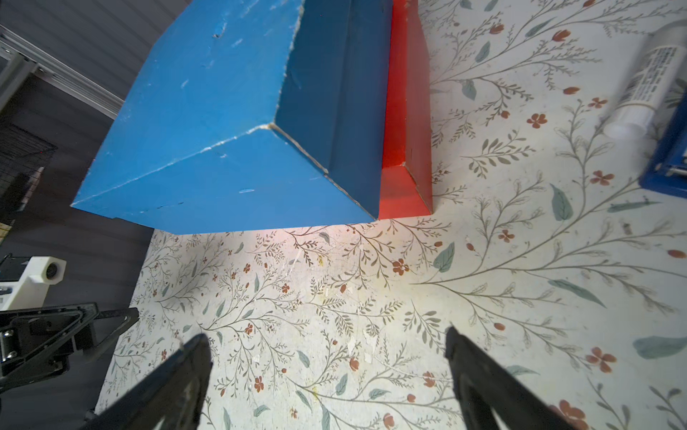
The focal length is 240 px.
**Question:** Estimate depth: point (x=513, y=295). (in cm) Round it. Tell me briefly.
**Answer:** Somewhere near 22 centimeters.

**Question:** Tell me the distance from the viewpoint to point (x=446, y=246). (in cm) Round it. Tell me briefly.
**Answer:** Estimated at 27 centimeters.

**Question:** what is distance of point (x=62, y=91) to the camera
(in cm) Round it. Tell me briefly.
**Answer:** Around 64 centimeters.

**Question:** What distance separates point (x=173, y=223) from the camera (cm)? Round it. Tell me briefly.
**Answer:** Somewhere near 28 centimeters.

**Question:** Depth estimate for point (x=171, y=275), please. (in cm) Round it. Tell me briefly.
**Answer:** Approximately 57 centimeters.

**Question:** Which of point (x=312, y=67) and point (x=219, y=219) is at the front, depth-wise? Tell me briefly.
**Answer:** I'd say point (x=312, y=67).

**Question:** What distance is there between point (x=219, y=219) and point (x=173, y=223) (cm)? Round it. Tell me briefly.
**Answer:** They're about 8 centimeters apart.

